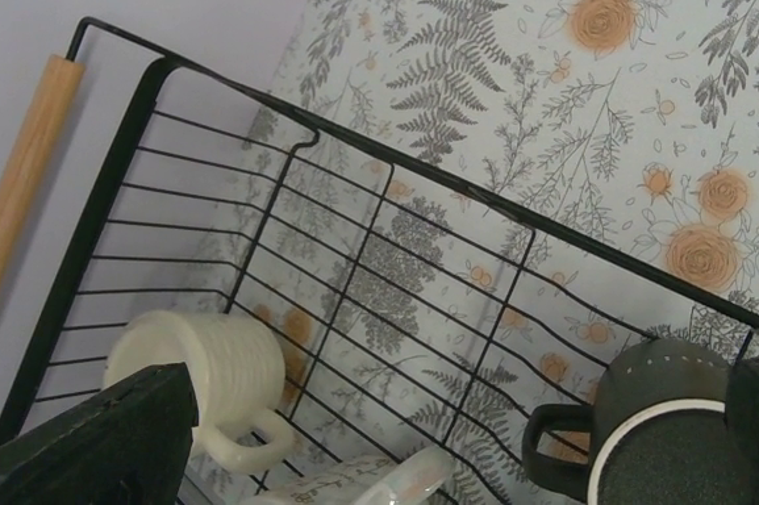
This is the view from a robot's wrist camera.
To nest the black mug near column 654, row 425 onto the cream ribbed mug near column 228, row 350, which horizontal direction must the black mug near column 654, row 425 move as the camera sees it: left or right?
left
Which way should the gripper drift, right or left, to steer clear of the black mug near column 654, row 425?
left
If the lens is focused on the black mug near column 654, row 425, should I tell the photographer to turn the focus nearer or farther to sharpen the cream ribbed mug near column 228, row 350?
farther
